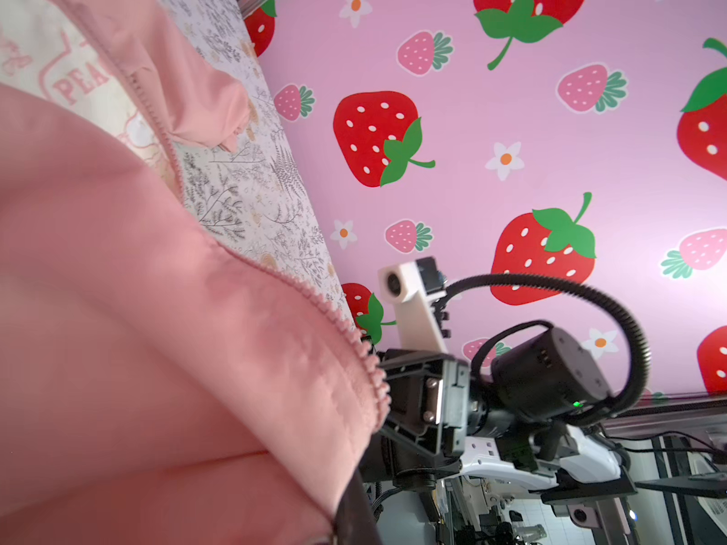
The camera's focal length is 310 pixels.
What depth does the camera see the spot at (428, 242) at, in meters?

About 0.662 meters.

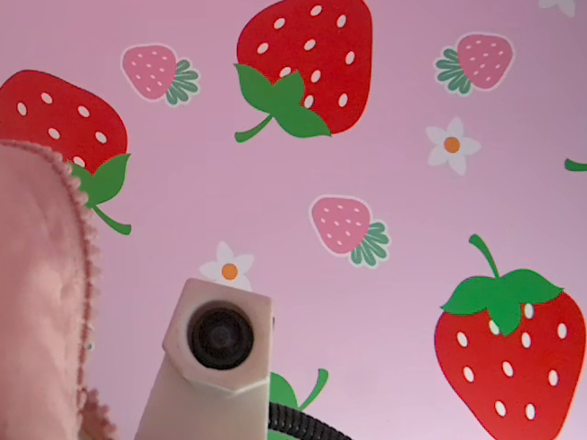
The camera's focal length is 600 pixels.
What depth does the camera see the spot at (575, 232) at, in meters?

About 0.858 meters.

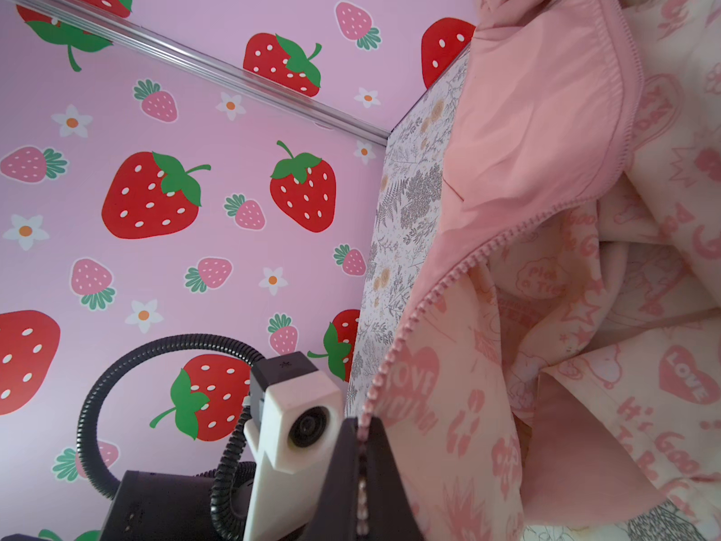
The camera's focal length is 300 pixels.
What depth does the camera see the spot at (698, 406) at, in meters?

About 0.163 meters.

